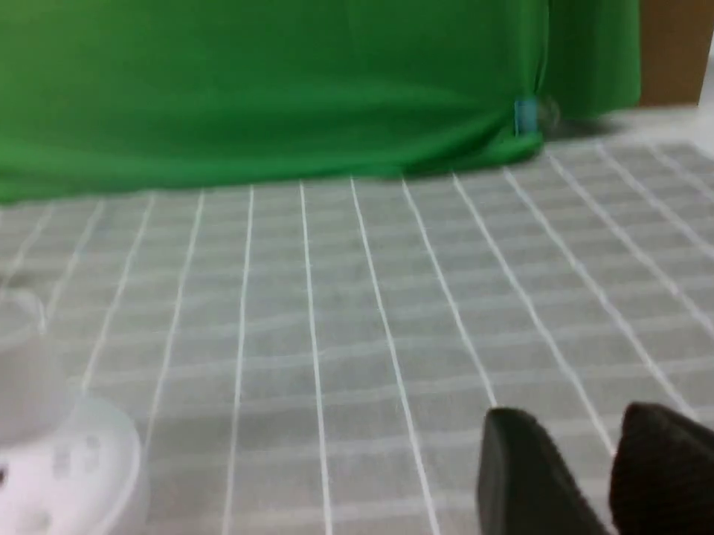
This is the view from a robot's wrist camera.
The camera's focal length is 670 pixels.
For my depth test, please say which of point 468,416 and point 500,326 is the farther object. point 500,326
how far apart point 12,498 and point 491,134
I need it in inches. 20.6 inches
Along the viewing direction, how far away is point 702,357? I need it in inches. 16.4 inches
From where this photo was taken, how far away is point 491,134? I need it in inches. 26.1 inches
Need the closer of point 12,498 and point 408,401 to the camera. point 12,498
What's the camera depth reading for point 409,145? I need it in inches. 25.9 inches
